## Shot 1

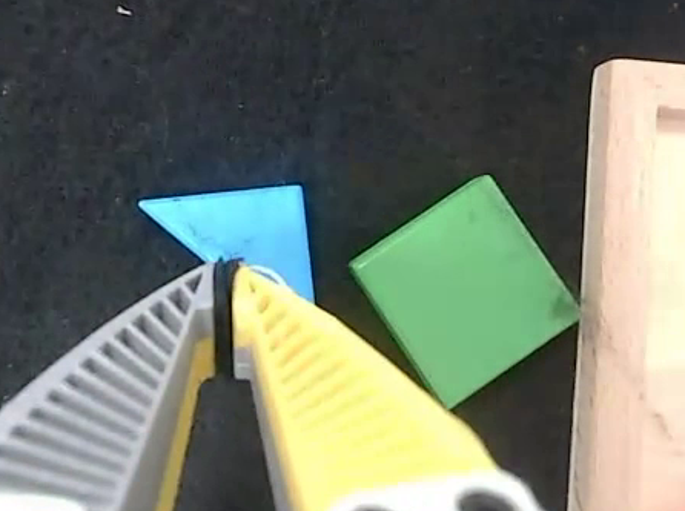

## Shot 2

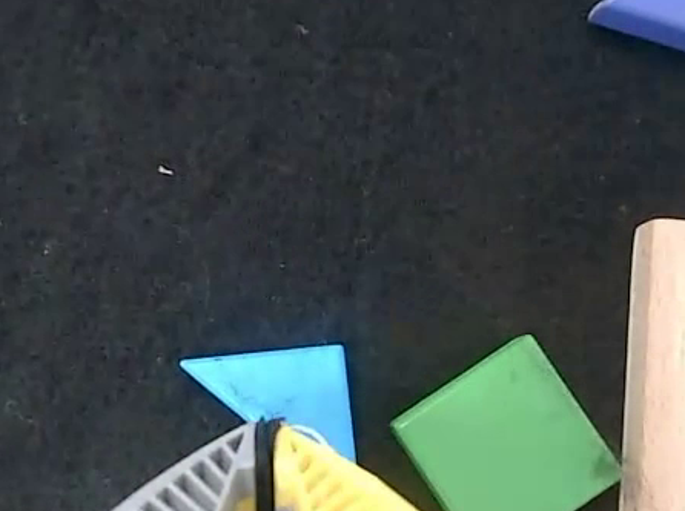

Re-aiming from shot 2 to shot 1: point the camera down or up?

down

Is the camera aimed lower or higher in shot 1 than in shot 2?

lower

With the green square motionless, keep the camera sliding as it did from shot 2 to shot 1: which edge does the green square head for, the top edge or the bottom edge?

the top edge

